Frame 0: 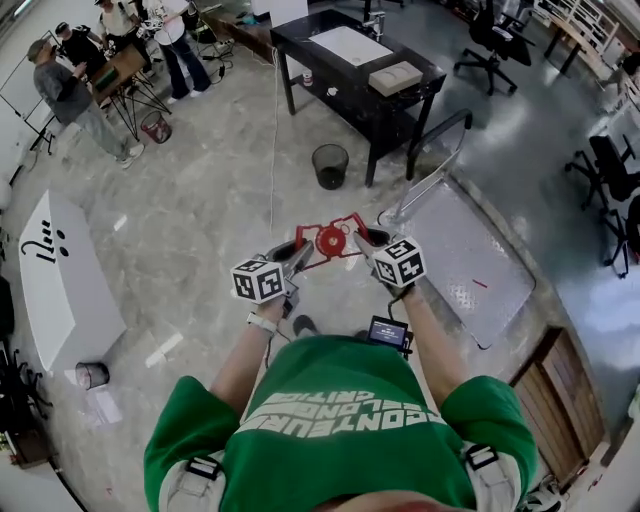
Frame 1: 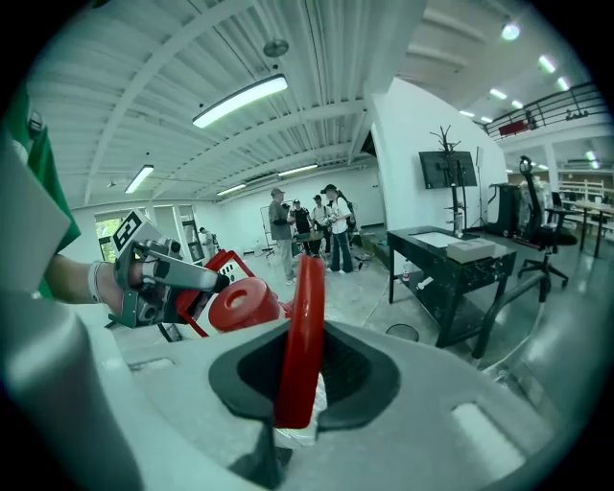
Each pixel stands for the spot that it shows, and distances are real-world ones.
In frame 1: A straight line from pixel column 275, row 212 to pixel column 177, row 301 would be 2.28 m long.
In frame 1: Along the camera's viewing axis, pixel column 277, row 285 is 2.57 m out.
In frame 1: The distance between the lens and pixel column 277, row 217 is 2.27 m.
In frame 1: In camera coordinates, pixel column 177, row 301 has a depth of 0.13 m.
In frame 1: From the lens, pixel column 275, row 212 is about 2.29 m away.
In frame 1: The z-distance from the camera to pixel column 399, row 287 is 1.76 m.
